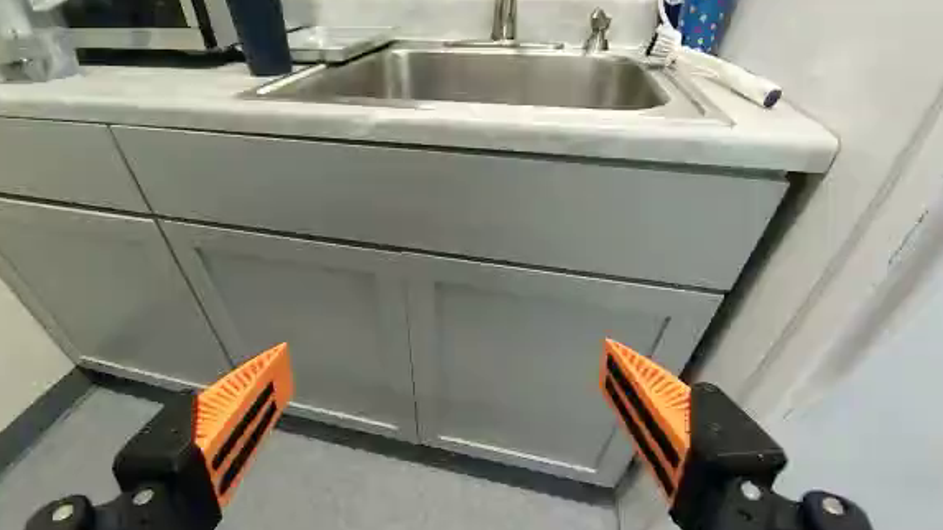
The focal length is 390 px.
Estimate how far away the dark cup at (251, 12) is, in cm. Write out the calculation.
True size: about 8.1 cm
Edge pixels: (230, 17), (282, 7)
Apparent size = sqrt((282 - 230)^2 + (17 - 7)^2) = 53 px
Distance from the camera = focal length * true size / apparent size = 390 * 8.1 / 53 = 59.6 cm
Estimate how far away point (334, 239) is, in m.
0.624
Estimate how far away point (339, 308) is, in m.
0.712
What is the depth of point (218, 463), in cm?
12.4
